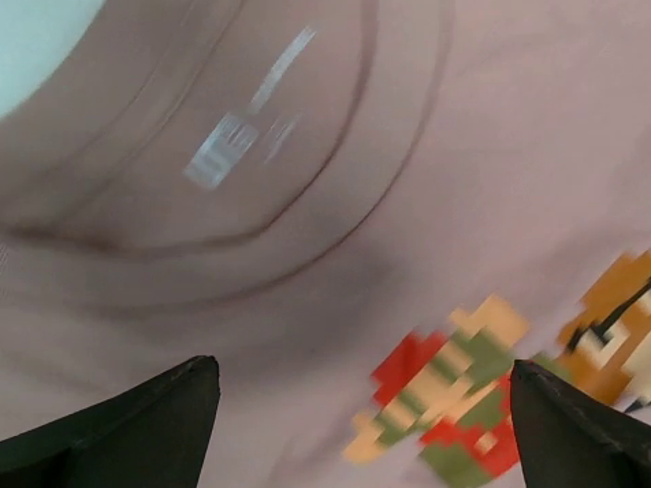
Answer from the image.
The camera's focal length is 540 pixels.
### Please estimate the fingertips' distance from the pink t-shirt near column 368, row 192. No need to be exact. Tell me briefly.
That's about 0.07 m.

